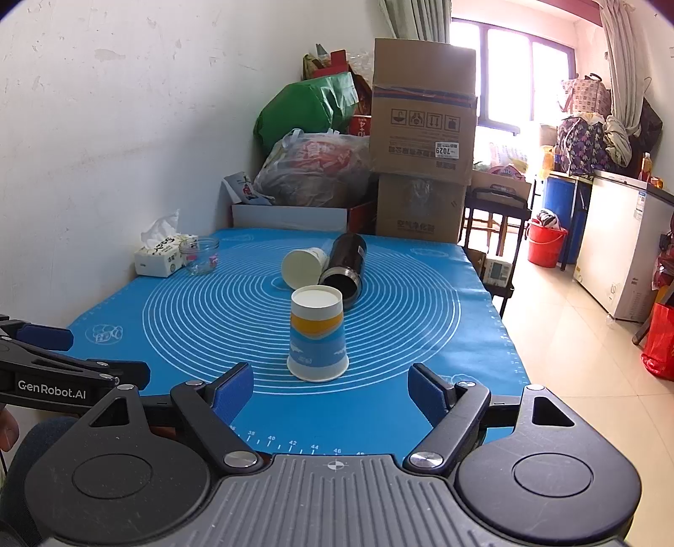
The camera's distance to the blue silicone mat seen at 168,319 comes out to 41.3 cm.
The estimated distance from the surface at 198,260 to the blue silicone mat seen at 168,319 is 16.1 cm.
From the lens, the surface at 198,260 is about 53.9 cm away.
